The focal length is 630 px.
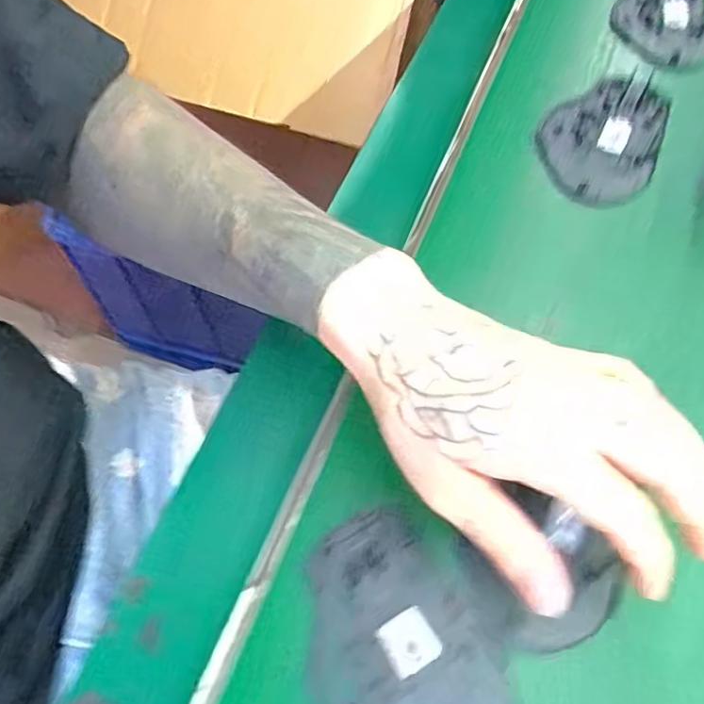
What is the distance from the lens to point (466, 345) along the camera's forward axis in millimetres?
246

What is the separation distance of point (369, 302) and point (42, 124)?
0.532 feet

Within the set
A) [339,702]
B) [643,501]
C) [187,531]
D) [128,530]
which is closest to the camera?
[643,501]

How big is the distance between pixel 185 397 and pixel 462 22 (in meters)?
0.345

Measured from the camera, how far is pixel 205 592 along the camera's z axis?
0.904 ft

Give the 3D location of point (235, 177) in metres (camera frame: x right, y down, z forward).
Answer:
(-0.055, -0.082, 0.292)

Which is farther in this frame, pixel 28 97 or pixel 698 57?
pixel 698 57

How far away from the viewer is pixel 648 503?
23.4 centimetres

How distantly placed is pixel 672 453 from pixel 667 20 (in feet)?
1.242

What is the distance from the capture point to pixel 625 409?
0.802 feet

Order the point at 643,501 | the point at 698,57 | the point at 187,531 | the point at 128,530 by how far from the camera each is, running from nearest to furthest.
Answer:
1. the point at 643,501
2. the point at 187,531
3. the point at 128,530
4. the point at 698,57

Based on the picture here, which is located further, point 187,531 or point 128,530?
point 128,530

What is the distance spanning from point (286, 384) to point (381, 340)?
0.078 metres

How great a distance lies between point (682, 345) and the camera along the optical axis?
45.7 centimetres

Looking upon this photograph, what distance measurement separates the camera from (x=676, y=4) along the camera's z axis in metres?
0.464

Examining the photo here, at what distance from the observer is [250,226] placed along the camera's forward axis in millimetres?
275

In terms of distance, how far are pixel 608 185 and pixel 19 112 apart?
321 mm

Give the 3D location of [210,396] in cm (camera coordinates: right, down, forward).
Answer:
(-10.3, 3.2, 46.1)

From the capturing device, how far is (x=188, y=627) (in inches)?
10.56

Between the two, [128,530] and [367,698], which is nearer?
[367,698]

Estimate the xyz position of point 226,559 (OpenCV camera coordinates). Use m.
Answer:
(-0.056, 0.092, 0.283)

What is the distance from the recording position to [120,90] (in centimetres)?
30.3

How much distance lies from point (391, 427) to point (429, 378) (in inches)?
1.00
